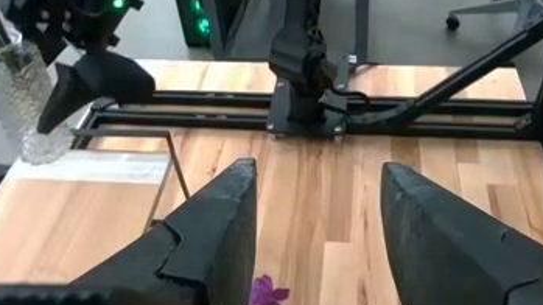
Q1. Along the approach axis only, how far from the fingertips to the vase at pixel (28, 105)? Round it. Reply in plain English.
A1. Measured along the approach axis, the fingertips are short of the vase at pixel (28, 105) by 0.31 metres.

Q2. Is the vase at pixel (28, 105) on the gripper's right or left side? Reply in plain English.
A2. To grasp the vase at pixel (28, 105), the jaws have to slide left.

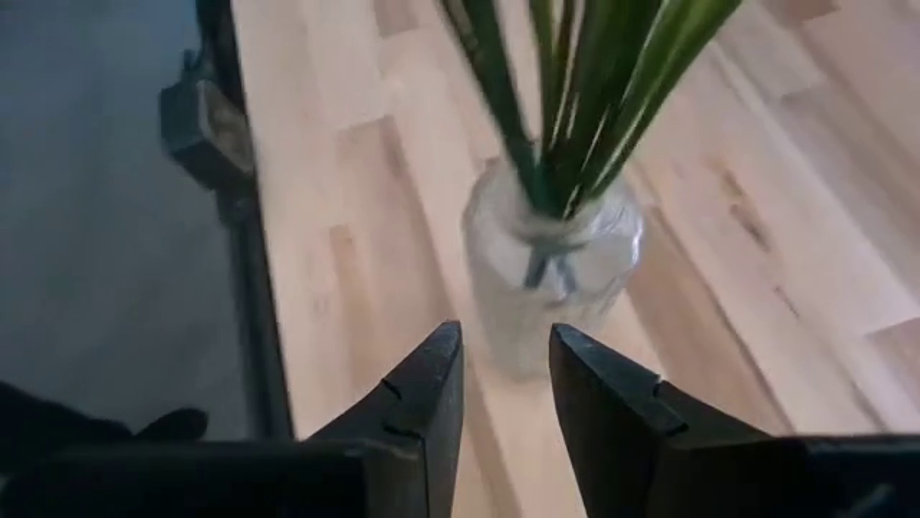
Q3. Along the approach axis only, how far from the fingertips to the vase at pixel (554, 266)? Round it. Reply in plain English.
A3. Measured along the approach axis, the fingertips are short of the vase at pixel (554, 266) by 0.02 metres.

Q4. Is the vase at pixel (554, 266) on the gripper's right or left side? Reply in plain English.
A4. To grasp the vase at pixel (554, 266), the jaws have to slide right.

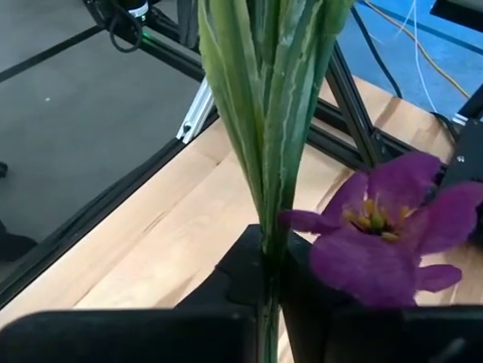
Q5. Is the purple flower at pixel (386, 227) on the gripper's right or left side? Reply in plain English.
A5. To grasp the purple flower at pixel (386, 227), the jaws have to slide right.

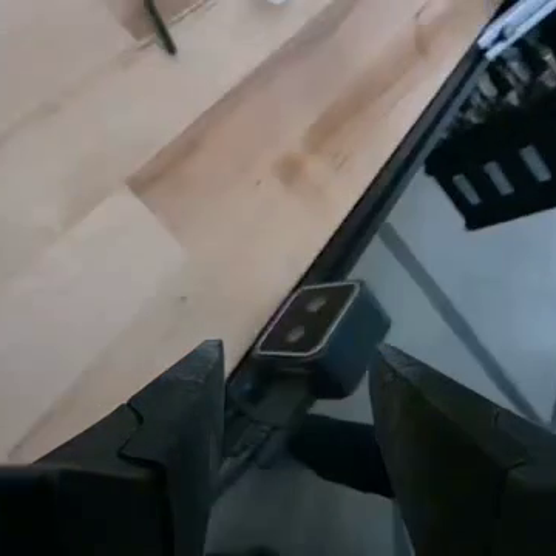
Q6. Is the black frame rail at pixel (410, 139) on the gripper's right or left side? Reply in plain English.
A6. To grasp the black frame rail at pixel (410, 139), the jaws have to slide right.

